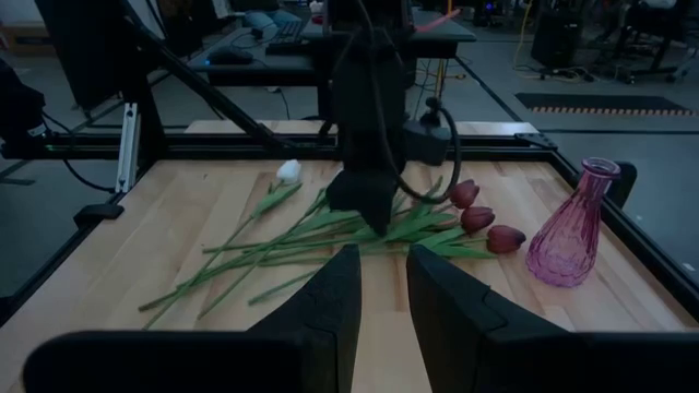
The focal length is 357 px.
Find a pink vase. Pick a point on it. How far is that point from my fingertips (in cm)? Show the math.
Where the fingertips would meet: at (387, 258), depth ≈ 10.9 cm
Pink vase: at (577, 222), depth ≈ 38.0 cm
Ahead = object depth - fingertip depth = 38.0 - 10.9 = 27.1 cm
Right of the fingertips ≈ 23.1 cm
Down from the fingertips ≈ 0.9 cm
Total distance = √(ahead² + right² + down²) = √(27.1² + 23.1² + 0.9²) = 35.6 cm
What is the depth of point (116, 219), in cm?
49.9
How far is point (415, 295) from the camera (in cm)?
9.8
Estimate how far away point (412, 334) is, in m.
0.35
